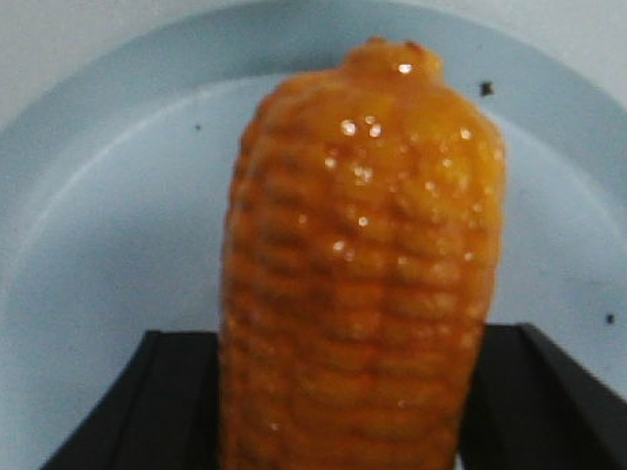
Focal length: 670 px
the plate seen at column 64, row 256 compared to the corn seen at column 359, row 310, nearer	The corn.
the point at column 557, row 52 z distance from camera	15.6 cm.
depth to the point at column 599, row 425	8.3 cm.
